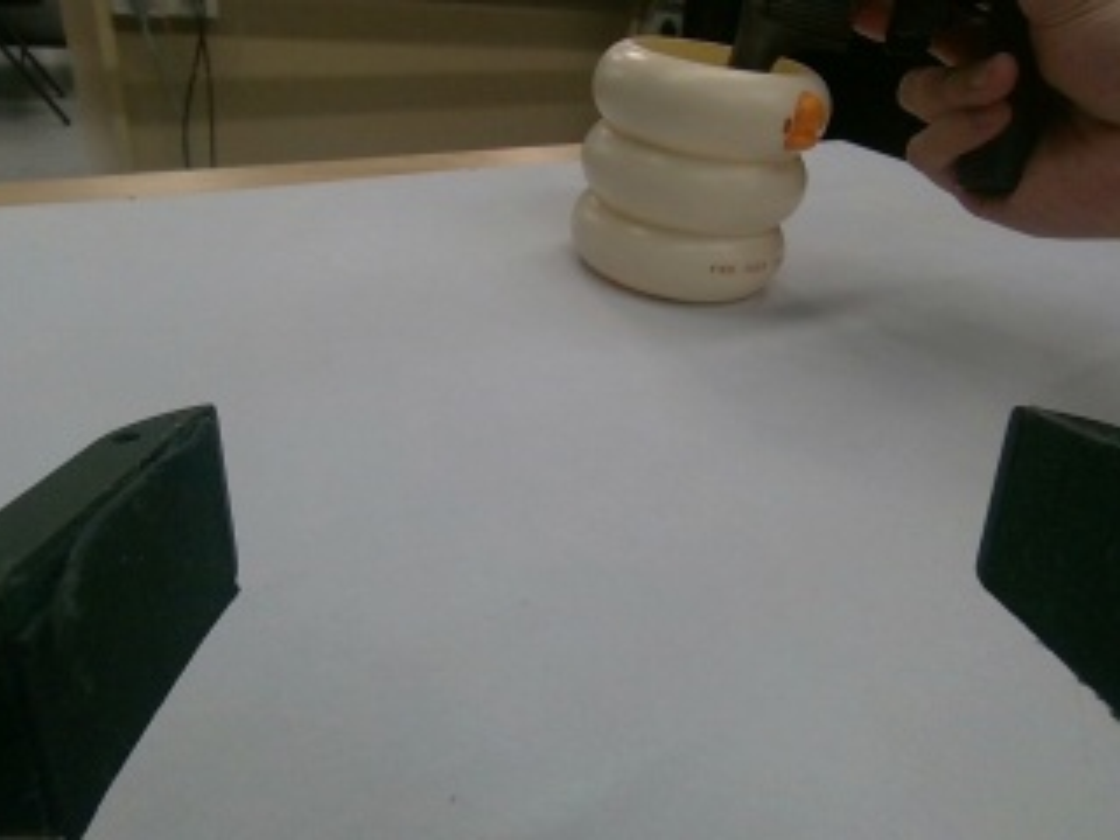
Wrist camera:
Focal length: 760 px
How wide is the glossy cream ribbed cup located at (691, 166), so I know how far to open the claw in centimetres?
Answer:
9.7
